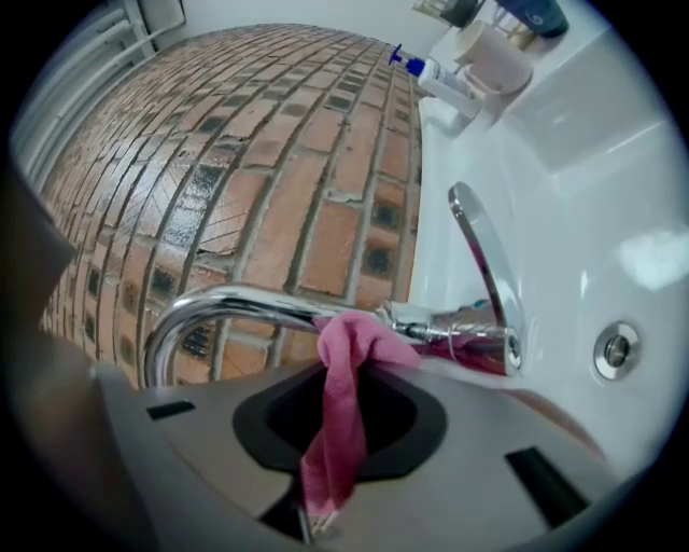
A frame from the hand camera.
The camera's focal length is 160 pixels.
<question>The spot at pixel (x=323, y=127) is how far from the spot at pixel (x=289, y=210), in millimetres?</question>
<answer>Approx. 162 mm.</answer>
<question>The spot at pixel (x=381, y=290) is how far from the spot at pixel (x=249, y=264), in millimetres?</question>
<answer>Approx. 153 mm.</answer>
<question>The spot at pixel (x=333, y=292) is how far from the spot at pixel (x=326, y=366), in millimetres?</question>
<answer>Approx. 91 mm.</answer>
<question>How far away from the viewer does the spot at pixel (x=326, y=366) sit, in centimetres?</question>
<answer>Approx. 9.4 cm.</answer>
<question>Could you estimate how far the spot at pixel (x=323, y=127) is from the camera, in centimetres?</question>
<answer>Approx. 20.4 cm.</answer>
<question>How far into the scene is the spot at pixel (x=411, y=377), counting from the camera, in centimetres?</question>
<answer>Approx. 6.9 cm.</answer>
